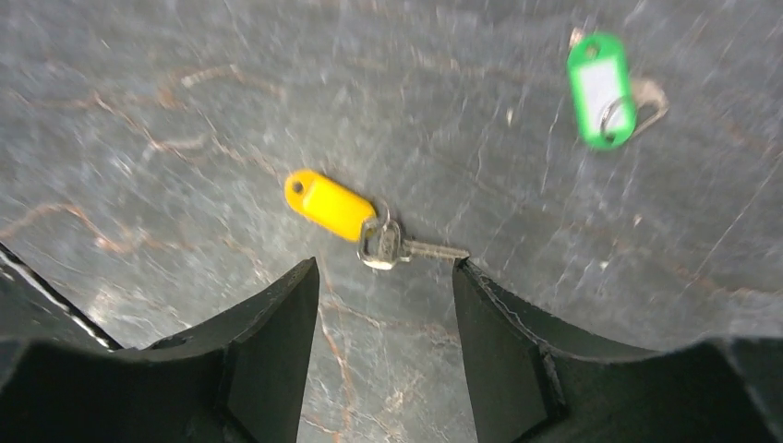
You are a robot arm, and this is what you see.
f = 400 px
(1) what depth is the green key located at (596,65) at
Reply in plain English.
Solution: About 17.1 cm from the camera.
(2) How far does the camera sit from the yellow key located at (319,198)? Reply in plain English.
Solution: Close to 19.5 cm.
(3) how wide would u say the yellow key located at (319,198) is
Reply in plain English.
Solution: It measures about 2.1 cm.
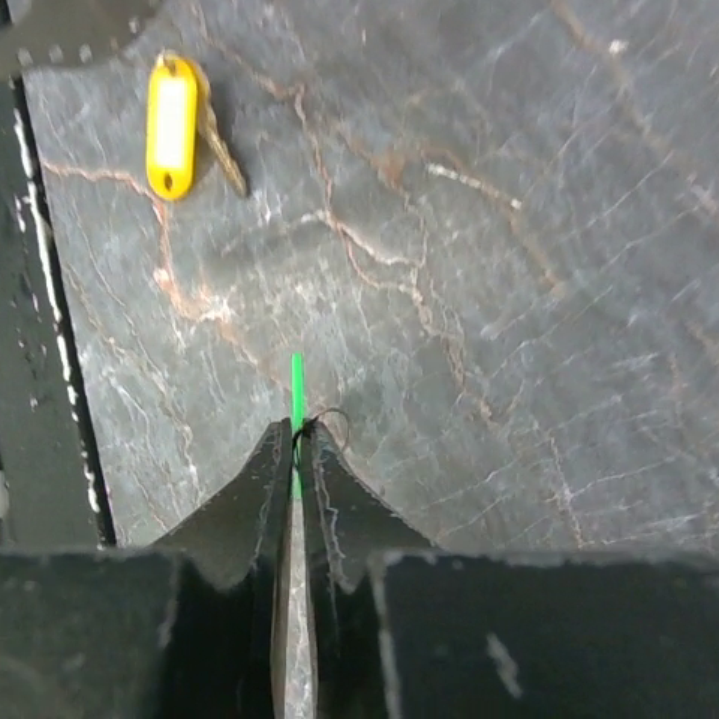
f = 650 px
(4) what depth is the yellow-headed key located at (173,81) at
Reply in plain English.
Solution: About 22.5 cm from the camera.
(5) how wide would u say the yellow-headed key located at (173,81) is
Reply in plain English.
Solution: It measures about 1.8 cm.
